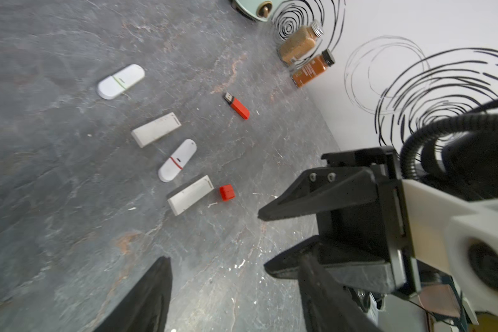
The small red plastic cap at pixel (227, 191) lies ahead of the gripper tips, along the gripper axis, by 151 millimetres.
The lateral shift required before the jaws line up with the red usb drive at pixel (237, 106) is 5 millimetres to the right.
The forward offset of the red usb drive at pixel (237, 106) from the gripper's fingertips along the gripper's axis is 278 millimetres.
I need to move sideways to line up with the small red plastic cap at pixel (227, 191), and the move is 9 millimetres to the left.
